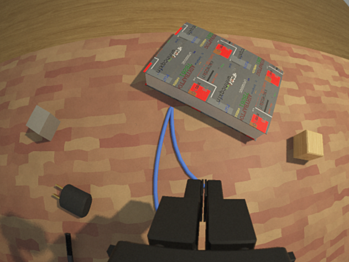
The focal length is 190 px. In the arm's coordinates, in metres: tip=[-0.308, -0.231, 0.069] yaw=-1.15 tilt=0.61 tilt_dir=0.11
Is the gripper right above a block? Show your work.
Block: pixel (43, 123)
Spot straight below the gripper: (189, 192)
Offset right in the image ~ -0.191 m
Offset up in the image ~ 0.057 m
Image right, in the arm's axes = (cos(yaw), sin(yaw)) = (cos(-1.15), sin(-1.15)) = (0.408, -0.913)
Image up, in the arm's axes = (-sin(yaw), cos(yaw)) = (0.913, 0.408)
Move = offset right * image right + offset up * image up = -0.191 * (0.408, -0.913) + 0.057 * (0.913, 0.408) = (-0.026, 0.198) m
Goal = tip + move = (-0.308, -0.231) + (-0.026, 0.198) = (-0.334, -0.033) m
Length of the move = sqrt((-0.026)**2 + 0.198**2) = 0.200 m
Lined up (within 0.02 m)? 0.200 >= 0.02, so no
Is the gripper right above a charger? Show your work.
Charger: pixel (74, 200)
Spot straight below the gripper: (189, 192)
Offset right in the image ~ -0.129 m
Offset up in the image ~ -0.024 m
Image right, in the arm's axes = (cos(yaw), sin(yaw)) = (cos(-1.15), sin(-1.15)) = (0.408, -0.913)
Image up, in the arm's axes = (-sin(yaw), cos(yaw)) = (0.913, 0.408)
Move = offset right * image right + offset up * image up = -0.129 * (0.408, -0.913) + (-0.024) * (0.913, 0.408) = (-0.075, 0.108) m
Goal = tip + move = (-0.308, -0.231) + (-0.075, 0.108) = (-0.383, -0.123) m
Length of the move = sqrt((-0.075)**2 + 0.108**2) = 0.131 m
Lined up (within 0.02 m)? 0.131 >= 0.02, so no
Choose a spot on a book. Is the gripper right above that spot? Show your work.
Book: pixel (216, 79)
Spot straight below the gripper: (189, 192)
Offset right in the image ~ 0.023 m
Offset up in the image ~ 0.138 m
Image right, in the arm's axes = (cos(yaw), sin(yaw)) = (cos(-1.15), sin(-1.15)) = (0.408, -0.913)
Image up, in the arm's axes = (-sin(yaw), cos(yaw)) = (0.913, 0.408)
Move = offset right * image right + offset up * image up = 0.023 * (0.408, -0.913) + 0.138 * (0.913, 0.408) = (0.135, 0.035) m
Goal = tip + move = (-0.308, -0.231) + (0.135, 0.035) = (-0.173, -0.196) m
Length of the move = sqrt(0.135**2 + 0.035**2) = 0.139 m
Lined up (within 0.02 m)? 0.139 >= 0.02, so no
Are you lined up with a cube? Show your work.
Cube: pixel (308, 145)
Spot straight below the gripper: (189, 192)
Offset right in the image ~ 0.156 m
Offset up in the image ~ 0.060 m
Image right, in the arm's axes = (cos(yaw), sin(yaw)) = (cos(-1.15), sin(-1.15)) = (0.408, -0.913)
Image up, in the arm's axes = (-sin(yaw), cos(yaw)) = (0.913, 0.408)
Move = offset right * image right + offset up * image up = 0.156 * (0.408, -0.913) + 0.060 * (0.913, 0.408) = (0.118, -0.118) m
Goal = tip + move = (-0.308, -0.231) + (0.118, -0.118) = (-0.190, -0.349) m
Length of the move = sqrt(0.118**2 + (-0.118)**2) = 0.167 m
Lined up (within 0.02 m)? 0.167 >= 0.02, so no
